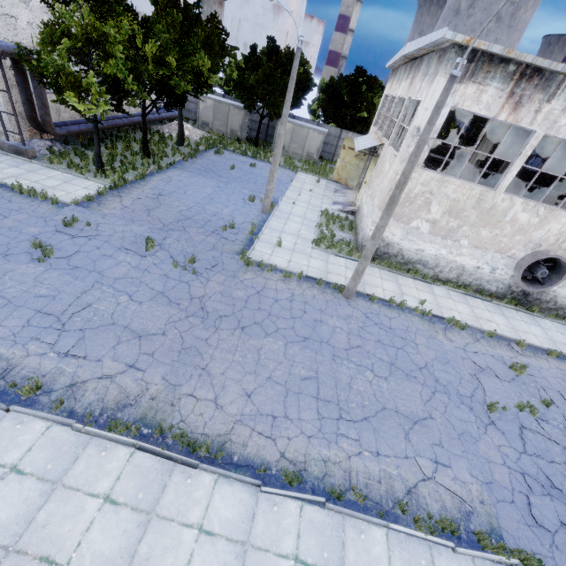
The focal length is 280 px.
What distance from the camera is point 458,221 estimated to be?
47.9 feet

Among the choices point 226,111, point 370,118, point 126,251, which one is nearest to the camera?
point 126,251

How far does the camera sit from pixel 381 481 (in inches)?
283

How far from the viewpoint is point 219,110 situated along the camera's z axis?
102 feet

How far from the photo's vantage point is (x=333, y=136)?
111ft

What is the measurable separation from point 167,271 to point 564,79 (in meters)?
17.3

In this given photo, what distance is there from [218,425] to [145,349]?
3.27m

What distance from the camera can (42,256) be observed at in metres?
10.6

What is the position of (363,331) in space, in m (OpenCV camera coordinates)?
(3.31, 1.97, 11.58)

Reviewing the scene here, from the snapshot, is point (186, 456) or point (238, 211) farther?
point (238, 211)

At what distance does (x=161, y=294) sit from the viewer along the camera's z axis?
10.6 m

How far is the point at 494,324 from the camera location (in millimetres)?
14344

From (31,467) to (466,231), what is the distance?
18466mm

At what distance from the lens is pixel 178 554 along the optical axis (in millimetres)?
5332

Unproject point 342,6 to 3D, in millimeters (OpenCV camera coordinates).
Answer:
(15636, -72388, 74125)

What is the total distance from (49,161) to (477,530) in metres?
24.8

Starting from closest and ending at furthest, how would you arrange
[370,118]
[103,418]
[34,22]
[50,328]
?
1. [103,418]
2. [50,328]
3. [34,22]
4. [370,118]

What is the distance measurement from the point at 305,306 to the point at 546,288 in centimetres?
1338

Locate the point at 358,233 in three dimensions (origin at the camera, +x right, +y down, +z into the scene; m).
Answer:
(4.92, -3.25, 18.42)

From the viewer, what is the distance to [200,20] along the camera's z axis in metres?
20.5

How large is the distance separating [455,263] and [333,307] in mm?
8548

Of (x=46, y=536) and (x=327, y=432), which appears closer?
(x=46, y=536)

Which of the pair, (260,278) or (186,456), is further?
(260,278)
